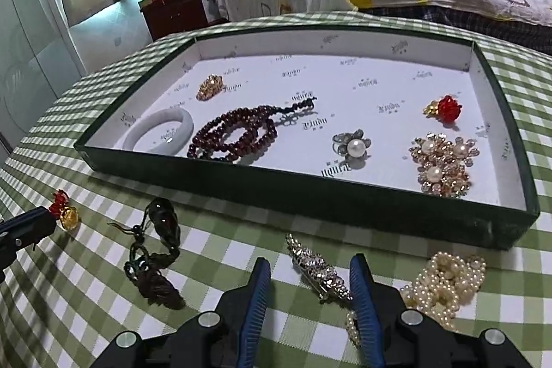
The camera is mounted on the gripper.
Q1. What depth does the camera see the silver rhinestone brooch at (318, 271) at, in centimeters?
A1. about 12.6 centimeters

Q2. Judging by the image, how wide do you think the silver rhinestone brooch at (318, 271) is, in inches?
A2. about 0.5 inches

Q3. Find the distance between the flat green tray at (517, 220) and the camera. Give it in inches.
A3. about 4.0 inches

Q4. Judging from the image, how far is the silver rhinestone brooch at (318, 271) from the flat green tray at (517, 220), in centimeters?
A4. about 9.5 centimeters

